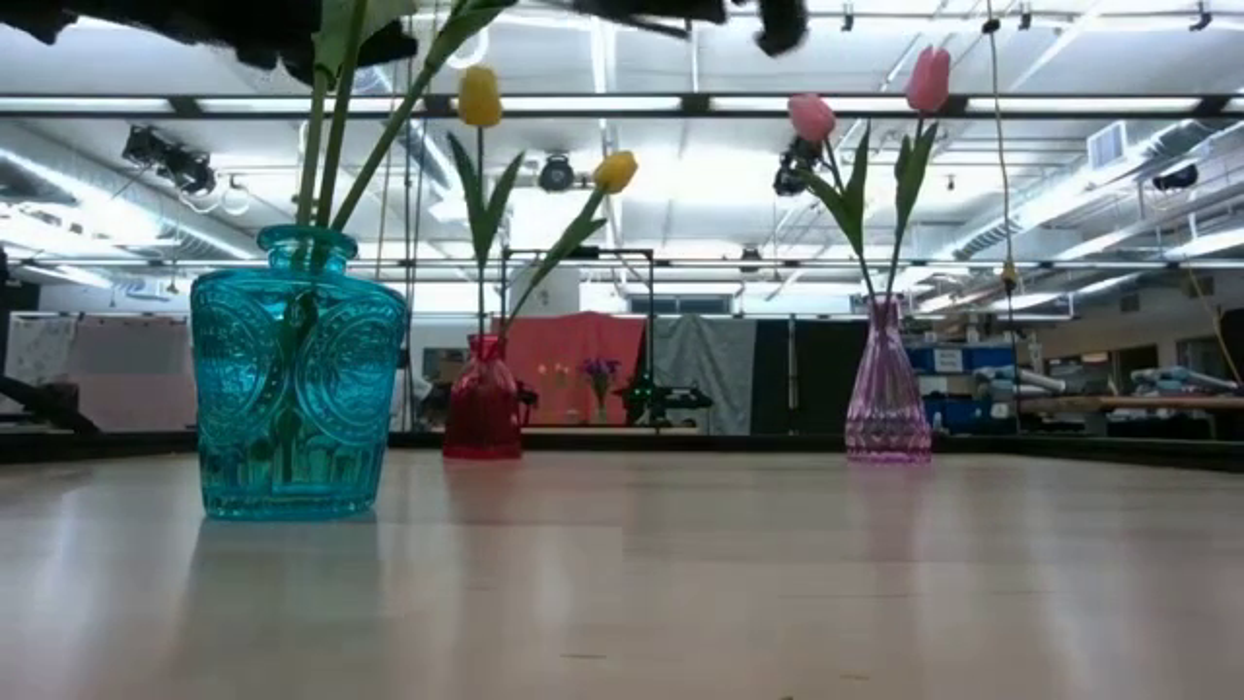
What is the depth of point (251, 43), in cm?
33.8
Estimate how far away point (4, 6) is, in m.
0.344
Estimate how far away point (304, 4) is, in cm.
35.2
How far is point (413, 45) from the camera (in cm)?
40.5
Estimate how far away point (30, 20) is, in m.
0.358
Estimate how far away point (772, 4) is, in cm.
37.1
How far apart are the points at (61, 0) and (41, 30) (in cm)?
2.4
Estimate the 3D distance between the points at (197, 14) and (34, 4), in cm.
14.9
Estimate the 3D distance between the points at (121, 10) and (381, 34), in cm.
14.6
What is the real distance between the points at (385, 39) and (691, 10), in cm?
17.8
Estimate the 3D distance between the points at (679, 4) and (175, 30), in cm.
29.2
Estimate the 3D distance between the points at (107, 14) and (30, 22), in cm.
4.1
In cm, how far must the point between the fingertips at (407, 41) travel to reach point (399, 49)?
2.0
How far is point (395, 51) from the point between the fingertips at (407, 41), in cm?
2.1
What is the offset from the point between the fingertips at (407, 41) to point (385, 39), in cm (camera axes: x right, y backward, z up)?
-0.5, 2.2, -1.0
